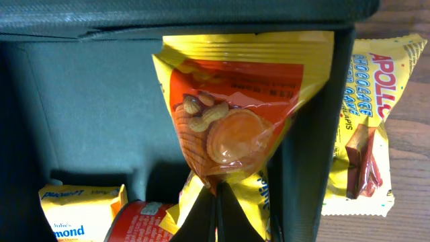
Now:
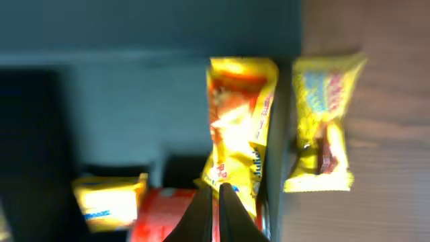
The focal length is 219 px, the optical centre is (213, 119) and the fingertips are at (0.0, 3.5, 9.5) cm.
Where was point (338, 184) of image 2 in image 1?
[378, 210]
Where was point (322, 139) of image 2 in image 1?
[364, 150]
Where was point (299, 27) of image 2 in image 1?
out of view
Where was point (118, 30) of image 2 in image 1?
out of view
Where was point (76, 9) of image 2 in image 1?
out of view
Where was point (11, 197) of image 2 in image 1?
out of view
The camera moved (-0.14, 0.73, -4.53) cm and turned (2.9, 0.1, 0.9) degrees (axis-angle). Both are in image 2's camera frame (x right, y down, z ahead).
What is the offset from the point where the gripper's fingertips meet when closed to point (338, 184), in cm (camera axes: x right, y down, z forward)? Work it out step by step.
In image 1: (378, 210)
Lens distortion: small
Without the rotation = (378, 210) rotated by (-2.9, -0.1, -0.9) degrees = (383, 220)
Parallax in x = 383 - 338 = 45 px
Pixels from centre = 383 - 213 = 170 px
Depth = (focal length * move right - pixels from centre * move ahead) / parallax = (219 * (-0.14) - 170 * (-4.53)) / 45 = (-30.66 - (-770.1)) / 45 = 739.44 / 45 = 16.4 cm
Right of the camera = (x - centre x) * depth / focal length = (338 - 213) * 16.4 / 219 = 9.4 cm
Down from the camera = (y - centre y) * depth / focal length = (184 - 119) * 16.4 / 219 = 4.9 cm
Offset = (right, down, depth) - fingertips = (9.4, 4.9, 16.4) - (0.0, 3.5, 9.5) = (9.4, 1.4, 6.9) cm
Between the fingers? no
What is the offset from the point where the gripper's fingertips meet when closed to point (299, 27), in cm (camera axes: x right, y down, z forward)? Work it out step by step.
In image 1: out of view, so can't triangulate
Depth ~ 9.8 cm
Right of the camera = (x - centre x) * depth / focal length = (299 - 213) * 9.8 / 219 = 3.8 cm
Down from the camera = (y - centre y) * depth / focal length = (27 - 119) * 9.8 / 219 = -4.1 cm
Offset = (right, down, depth) - fingertips = (3.8, -4.1, 9.8) - (0.0, 3.5, 9.5) = (3.8, -7.6, 0.3) cm
Between the fingers? no
